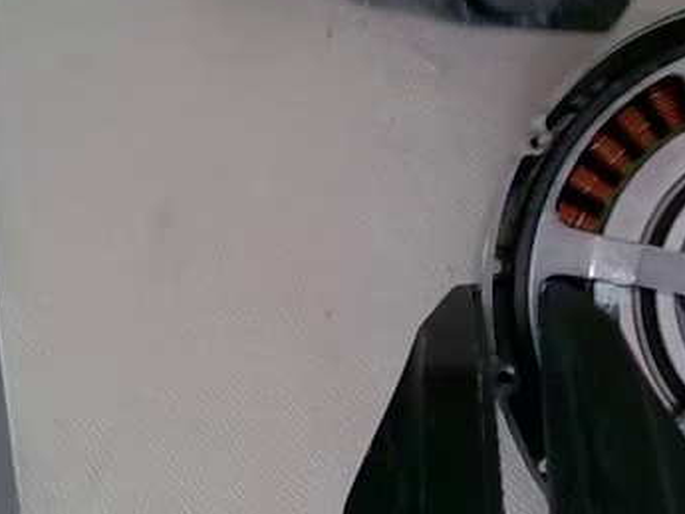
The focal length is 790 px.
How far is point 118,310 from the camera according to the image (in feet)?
0.46

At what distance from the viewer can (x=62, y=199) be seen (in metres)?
0.14

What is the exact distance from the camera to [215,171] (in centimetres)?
13.8

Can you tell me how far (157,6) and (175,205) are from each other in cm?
3.6

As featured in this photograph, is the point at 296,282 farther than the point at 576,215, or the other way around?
the point at 296,282

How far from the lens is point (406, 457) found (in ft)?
0.23

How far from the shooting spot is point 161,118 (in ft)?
0.46

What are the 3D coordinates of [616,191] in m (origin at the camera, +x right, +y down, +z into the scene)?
(0.035, -0.008, 0.098)

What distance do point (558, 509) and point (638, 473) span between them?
1.1 centimetres

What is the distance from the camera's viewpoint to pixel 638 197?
9.7 centimetres

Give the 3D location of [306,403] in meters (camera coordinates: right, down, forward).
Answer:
(-0.006, 0.024, 0.134)

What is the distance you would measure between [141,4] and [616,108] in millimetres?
88

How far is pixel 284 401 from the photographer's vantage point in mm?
135

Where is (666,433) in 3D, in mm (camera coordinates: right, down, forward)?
(29, 16, 70)

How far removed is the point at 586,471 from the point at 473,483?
0.01 m

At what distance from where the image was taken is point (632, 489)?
0.07m

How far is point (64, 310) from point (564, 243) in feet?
0.29

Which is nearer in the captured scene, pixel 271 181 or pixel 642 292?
pixel 642 292

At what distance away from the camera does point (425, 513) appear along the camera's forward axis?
0.07 metres

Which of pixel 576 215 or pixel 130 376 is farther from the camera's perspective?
pixel 130 376

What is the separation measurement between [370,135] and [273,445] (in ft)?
0.18
